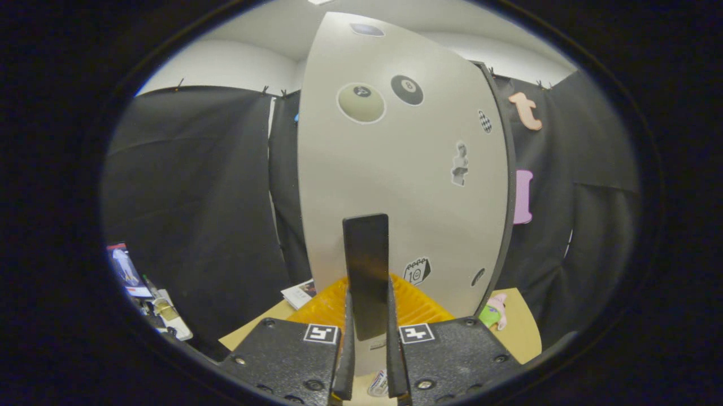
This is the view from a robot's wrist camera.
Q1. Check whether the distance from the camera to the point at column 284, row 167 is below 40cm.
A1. No.

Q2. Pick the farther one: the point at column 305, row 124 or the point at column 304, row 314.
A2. The point at column 305, row 124 is further.

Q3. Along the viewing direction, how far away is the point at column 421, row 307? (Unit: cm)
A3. About 8.3cm.

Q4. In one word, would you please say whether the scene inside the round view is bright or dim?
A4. Bright

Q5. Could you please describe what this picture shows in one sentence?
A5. A fisheye view from a gripper shows its jaws holding a dark rectangular object in front of a large pale panel decorated with stickers, with black cloth hanging around a tan table.

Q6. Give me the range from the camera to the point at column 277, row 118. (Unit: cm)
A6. Somewhere near 83.2cm.

